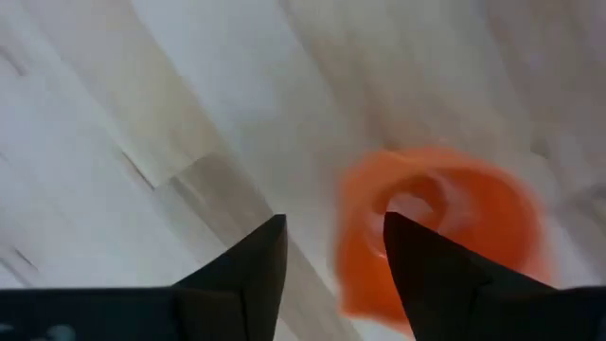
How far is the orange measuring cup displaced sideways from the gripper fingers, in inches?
right by 1.5 inches
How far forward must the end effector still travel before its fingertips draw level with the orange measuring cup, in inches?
0.5 inches
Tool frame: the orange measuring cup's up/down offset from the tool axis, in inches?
up by 0.5 inches
